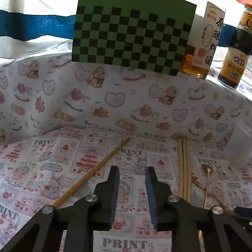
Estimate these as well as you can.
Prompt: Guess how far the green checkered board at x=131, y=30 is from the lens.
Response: 18.0 cm

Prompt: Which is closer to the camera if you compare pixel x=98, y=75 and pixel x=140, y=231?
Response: pixel x=140, y=231

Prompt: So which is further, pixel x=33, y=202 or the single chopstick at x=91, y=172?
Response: the single chopstick at x=91, y=172

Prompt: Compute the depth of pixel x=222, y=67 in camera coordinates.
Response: 29.4 cm

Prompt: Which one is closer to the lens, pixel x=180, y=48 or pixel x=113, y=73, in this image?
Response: pixel x=180, y=48

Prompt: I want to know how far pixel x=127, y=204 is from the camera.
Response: 18.0 cm

